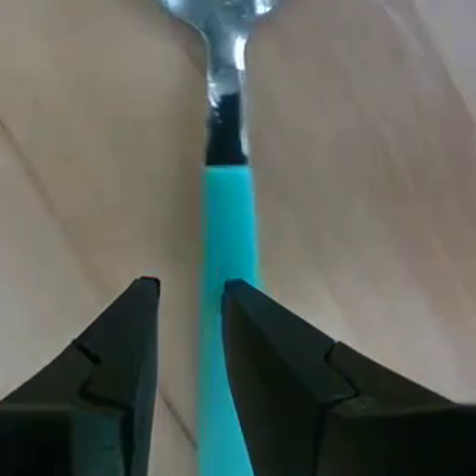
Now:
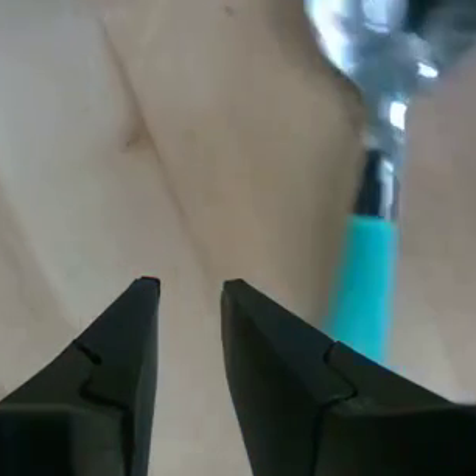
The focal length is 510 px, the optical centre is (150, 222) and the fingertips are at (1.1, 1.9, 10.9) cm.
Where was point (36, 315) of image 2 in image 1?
out of view
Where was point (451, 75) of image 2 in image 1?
[288, 3]
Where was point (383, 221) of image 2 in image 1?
[241, 168]
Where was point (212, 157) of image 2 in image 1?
[60, 124]
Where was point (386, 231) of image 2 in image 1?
[245, 177]
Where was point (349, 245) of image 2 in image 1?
[208, 196]
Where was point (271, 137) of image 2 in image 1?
[116, 94]
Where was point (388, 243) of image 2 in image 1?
[248, 189]
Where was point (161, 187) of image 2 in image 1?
[14, 163]
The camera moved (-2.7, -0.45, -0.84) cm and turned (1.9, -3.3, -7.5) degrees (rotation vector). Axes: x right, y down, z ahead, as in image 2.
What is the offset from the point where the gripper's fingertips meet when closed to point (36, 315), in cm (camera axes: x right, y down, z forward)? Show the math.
In image 1: out of view, so can't triangulate
Estimated depth ≈ 15.2 cm
Right of the camera = (x - centre x) * depth / focal length = (36 - 150) * 15.2 / 510 = -3.4 cm
Down from the camera = (y - centre y) * depth / focal length = (315 - 222) * 15.2 / 510 = 2.8 cm
Offset = (right, down, depth) - fingertips = (-3.4, 2.8, 15.2) - (1.1, 1.9, 10.9) = (-4.5, 0.9, 4.3) cm
If I closed now, would that point be between the fingertips? no
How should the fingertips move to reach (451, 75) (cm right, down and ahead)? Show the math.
In image 1: (288, 3)
Lens distortion: small
Corrected for the turn = (288, 3) rotated by (-1.9, 3.3, 7.5) degrees = (345, 41)
Shift in x = 345 - 451 = -106 px
Pixels from centre = 345 - 150 = 195 px
Depth = (focal length * move right - pixels from centre * move ahead) / shift = (510 * (-2.7) - 195 * (-0.84)) / (-106) = (-1377 - (-163.8)) / (-106) = -1213.2 / (-106) = 11.4 cm
Right of the camera = (x - centre x) * depth / focal length = (451 - 150) * 11.4 / 510 = 6.7 cm
Down from the camera = (y - centre y) * depth / focal length = (75 - 222) * 11.4 / 510 = -3.3 cm
Offset = (right, down, depth) - fingertips = (6.7, -3.3, 11.4) - (1.1, 1.9, 10.9) = (5.6, -5.2, 0.5) cm
If I closed now, would that point be between the fingertips? no
